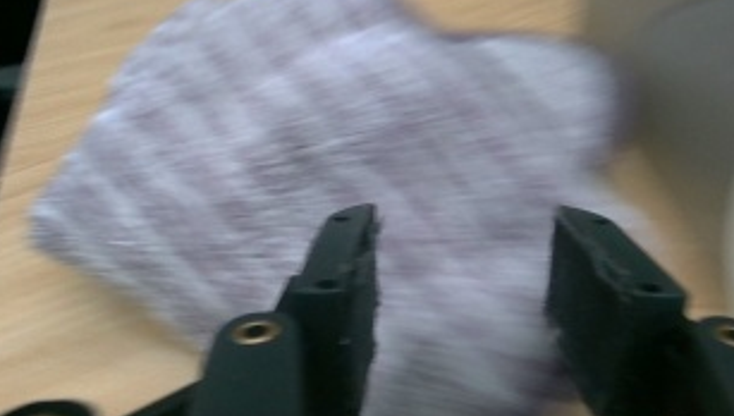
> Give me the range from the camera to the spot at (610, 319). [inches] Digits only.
2.9
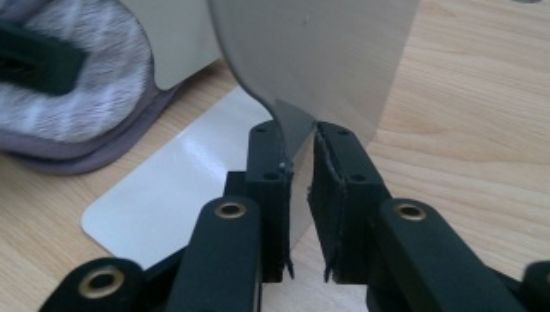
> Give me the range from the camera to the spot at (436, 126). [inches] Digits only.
8.6
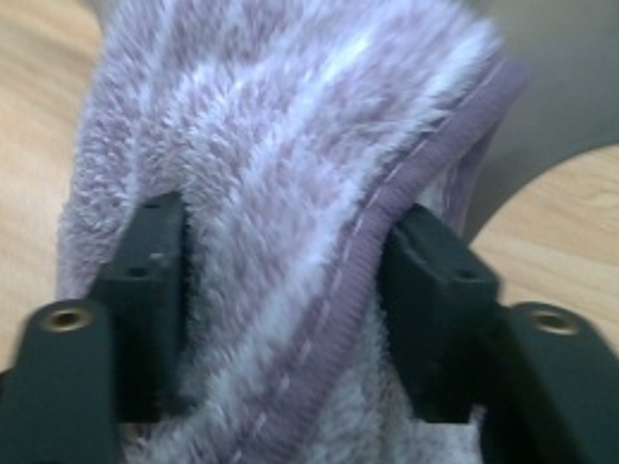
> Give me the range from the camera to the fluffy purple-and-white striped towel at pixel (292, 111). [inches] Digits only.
3.9
